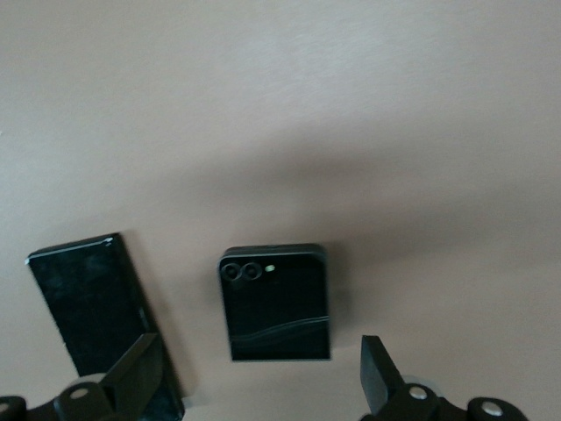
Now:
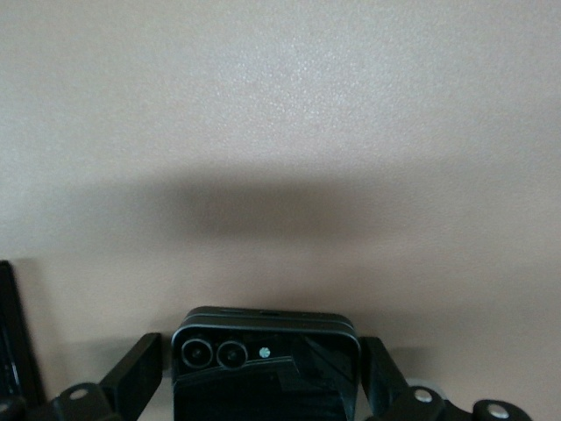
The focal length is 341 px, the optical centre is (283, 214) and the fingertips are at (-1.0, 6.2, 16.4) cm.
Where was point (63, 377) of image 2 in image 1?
[158, 296]
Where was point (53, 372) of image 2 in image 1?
[152, 294]
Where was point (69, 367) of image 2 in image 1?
[161, 290]
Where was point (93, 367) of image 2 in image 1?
[176, 290]
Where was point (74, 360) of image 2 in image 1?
[164, 286]
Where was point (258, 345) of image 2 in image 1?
[267, 264]
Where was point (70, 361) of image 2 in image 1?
[161, 287]
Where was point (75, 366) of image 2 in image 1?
[165, 289]
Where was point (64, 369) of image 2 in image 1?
[158, 292]
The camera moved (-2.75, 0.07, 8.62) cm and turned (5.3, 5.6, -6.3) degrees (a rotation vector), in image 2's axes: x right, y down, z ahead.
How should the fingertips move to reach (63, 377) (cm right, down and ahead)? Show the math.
Same point in image 1: (158, 296)
Lens distortion: small
With the camera's turn undone = (158, 296) rotated by (-5.3, -5.6, 6.3) degrees = (104, 317)
Shift in y = 317 - 377 = -60 px
Pixels from centre = 317 - 214 = 103 px
Depth = (focal length * move down - pixels from centre * move ahead) / shift = (341 * 0.07 - 103 * 8.62) / (-60) = (23.87 - 887.86) / (-60) = -863.99 / (-60) = 14.4 cm
Right of the camera ~ -9.4 cm
Down from the camera ~ 7.0 cm
Offset = (right, down, depth) - fingertips = (-9.4, 7.0, 14.4) - (-1.0, 6.2, 16.4) = (-8.4, 0.8, -2.0) cm
If I closed now, would that point be between the fingertips? no
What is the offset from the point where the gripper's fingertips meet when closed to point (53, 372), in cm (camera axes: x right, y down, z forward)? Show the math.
Same point in image 1: (152, 294)
Lens distortion: small
With the camera's turn undone = (152, 294) rotated by (-5.3, -5.6, 6.3) degrees = (98, 315)
Shift in y = 315 - 372 = -57 px
Pixels from centre = 315 - 214 = 101 px
Depth = (focal length * move down - pixels from centre * move ahead) / shift = (341 * 0.07 - 101 * 8.62) / (-57) = (23.87 - 870.62) / (-57) = -846.75 / (-57) = 14.9 cm
Right of the camera = (x - centre x) * depth / focal length = (53 - 283) * 14.9 / 341 = -10.0 cm
Down from the camera = (y - centre y) * depth / focal length = (372 - 214) * 14.9 / 341 = 6.9 cm
Offset = (right, down, depth) - fingertips = (-10.0, 6.9, 14.9) - (-1.0, 6.2, 16.4) = (-9.0, 0.7, -1.5) cm
If I closed now, would that point be between the fingertips? no
